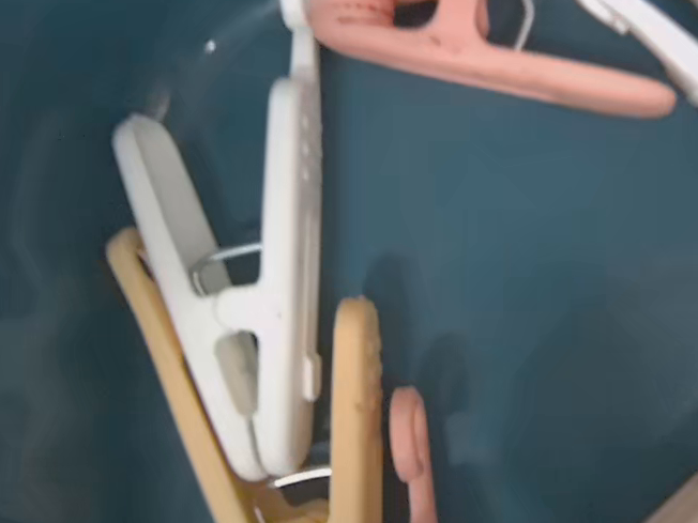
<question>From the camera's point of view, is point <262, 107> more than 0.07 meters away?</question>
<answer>Yes</answer>
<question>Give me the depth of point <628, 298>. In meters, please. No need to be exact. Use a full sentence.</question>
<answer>Point <628, 298> sits 0.11 meters from the camera.</answer>
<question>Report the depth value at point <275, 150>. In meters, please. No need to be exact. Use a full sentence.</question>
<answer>The camera is separated from point <275, 150> by 0.12 meters.</answer>
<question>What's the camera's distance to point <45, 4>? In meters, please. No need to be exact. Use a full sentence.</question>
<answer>The distance from the camera to point <45, 4> is 0.11 meters.</answer>
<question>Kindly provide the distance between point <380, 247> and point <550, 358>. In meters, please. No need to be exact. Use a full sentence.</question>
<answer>The segment joining point <380, 247> and point <550, 358> has a length of 0.03 meters.</answer>
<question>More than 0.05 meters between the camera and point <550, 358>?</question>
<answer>Yes</answer>
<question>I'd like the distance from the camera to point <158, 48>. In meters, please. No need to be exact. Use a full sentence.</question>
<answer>Point <158, 48> appears at a camera distance of 0.12 meters.</answer>
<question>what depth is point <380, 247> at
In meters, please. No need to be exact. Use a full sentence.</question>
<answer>The estimated depth of point <380, 247> from the camera is 0.12 meters.</answer>
